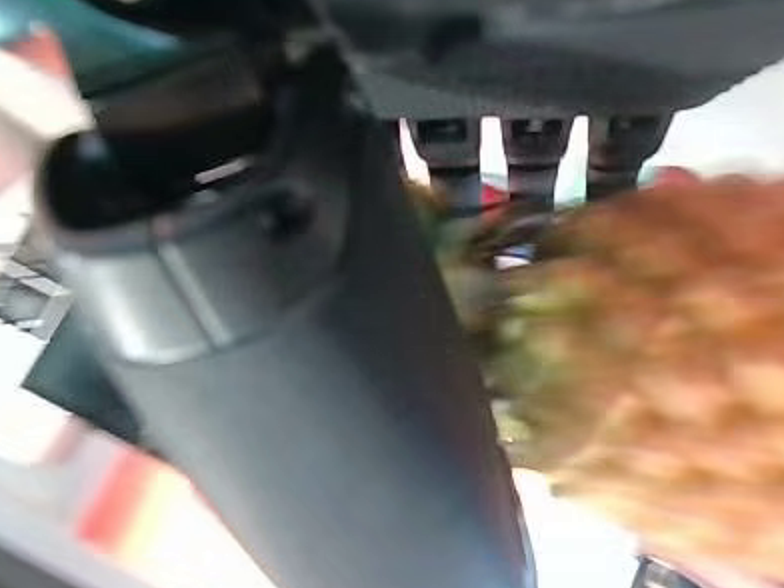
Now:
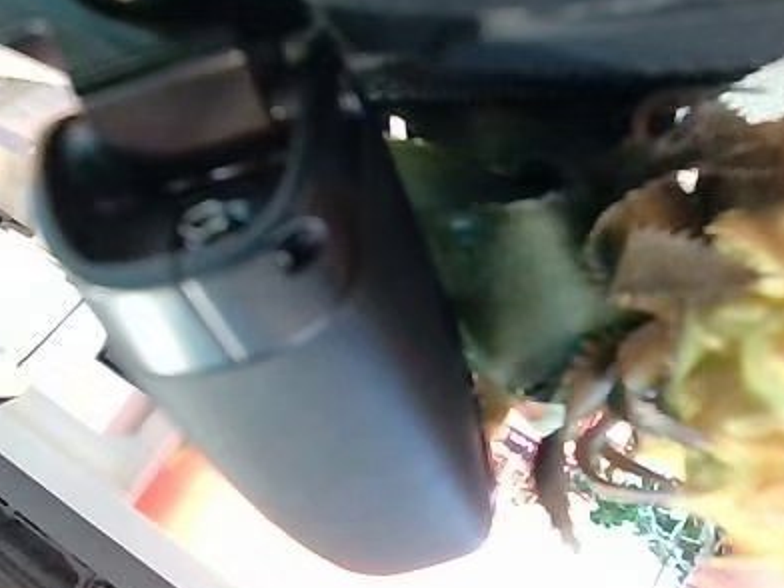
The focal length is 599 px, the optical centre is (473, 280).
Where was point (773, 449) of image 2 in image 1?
moved
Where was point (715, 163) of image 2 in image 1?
moved
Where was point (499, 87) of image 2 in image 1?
on the gripper
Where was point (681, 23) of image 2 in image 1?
on the gripper
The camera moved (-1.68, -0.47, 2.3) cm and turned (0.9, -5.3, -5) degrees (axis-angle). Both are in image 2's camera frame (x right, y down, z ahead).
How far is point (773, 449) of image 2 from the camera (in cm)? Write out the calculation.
Same point in image 1: it moved, so can't triangulate
Estimated depth ~ 7.8 cm
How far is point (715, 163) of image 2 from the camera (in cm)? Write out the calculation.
Same point in image 1: it moved, so can't triangulate
Estimated depth ~ 8.4 cm
